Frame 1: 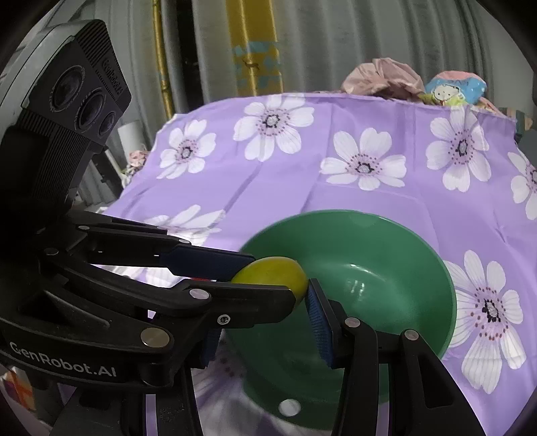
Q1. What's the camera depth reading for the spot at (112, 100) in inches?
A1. about 2.7 inches

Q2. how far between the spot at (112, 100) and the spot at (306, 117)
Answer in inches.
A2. about 22.1 inches

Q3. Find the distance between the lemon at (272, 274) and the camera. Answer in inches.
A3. about 4.0 inches

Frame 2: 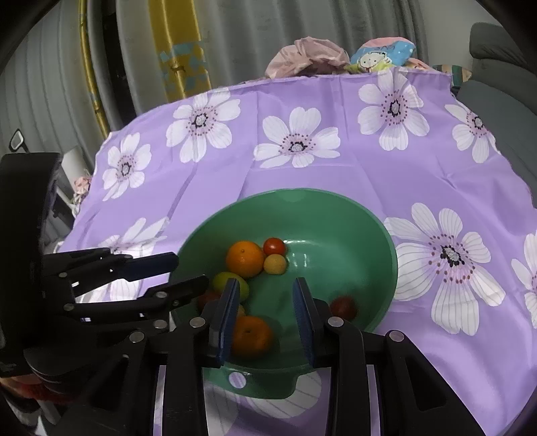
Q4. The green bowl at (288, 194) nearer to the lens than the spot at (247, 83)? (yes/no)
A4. yes

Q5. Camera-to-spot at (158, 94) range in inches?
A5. about 31.5 inches

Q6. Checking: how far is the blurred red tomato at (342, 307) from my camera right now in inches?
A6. about 6.9 inches

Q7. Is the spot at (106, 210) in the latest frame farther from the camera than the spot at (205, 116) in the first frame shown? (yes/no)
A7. no

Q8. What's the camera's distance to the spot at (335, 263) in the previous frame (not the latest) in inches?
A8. about 9.8 inches

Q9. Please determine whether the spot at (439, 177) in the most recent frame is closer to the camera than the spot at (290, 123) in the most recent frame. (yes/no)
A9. yes

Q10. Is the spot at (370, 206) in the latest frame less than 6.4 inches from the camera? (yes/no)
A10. no

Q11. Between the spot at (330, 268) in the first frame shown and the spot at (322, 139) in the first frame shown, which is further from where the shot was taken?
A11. the spot at (322, 139) in the first frame shown

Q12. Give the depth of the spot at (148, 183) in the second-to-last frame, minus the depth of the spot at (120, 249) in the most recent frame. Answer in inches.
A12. 12.8 inches

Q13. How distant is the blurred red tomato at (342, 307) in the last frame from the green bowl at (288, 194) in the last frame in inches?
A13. about 5.6 inches

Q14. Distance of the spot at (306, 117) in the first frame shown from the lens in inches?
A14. about 20.7 inches

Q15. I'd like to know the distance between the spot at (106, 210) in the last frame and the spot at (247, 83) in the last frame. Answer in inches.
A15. about 22.3 inches

